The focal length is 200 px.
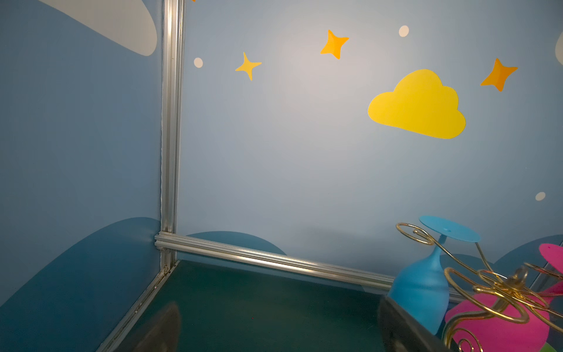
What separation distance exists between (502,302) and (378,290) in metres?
0.442

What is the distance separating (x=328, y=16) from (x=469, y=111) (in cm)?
40.1

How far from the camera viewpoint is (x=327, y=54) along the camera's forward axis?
44.7 cm

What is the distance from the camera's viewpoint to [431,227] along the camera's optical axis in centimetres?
29.8

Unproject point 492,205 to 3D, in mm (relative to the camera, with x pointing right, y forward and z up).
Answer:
(613, 562, -23)

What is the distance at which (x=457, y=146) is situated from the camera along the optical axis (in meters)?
0.512

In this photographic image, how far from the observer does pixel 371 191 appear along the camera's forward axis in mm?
552

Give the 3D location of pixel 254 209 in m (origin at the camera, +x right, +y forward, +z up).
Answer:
(-0.066, 0.572, -0.038)

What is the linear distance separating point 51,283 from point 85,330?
12.0cm

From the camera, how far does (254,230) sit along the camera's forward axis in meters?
0.593

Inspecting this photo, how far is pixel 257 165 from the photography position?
20.90 inches

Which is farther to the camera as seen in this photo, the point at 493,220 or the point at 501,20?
the point at 493,220

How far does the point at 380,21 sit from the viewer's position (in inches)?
16.84

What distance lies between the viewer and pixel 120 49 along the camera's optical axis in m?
0.352

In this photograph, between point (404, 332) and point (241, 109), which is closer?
point (404, 332)

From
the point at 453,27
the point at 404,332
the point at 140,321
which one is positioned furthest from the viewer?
the point at 453,27

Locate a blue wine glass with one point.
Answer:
(423, 283)

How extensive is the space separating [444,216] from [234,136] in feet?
2.080
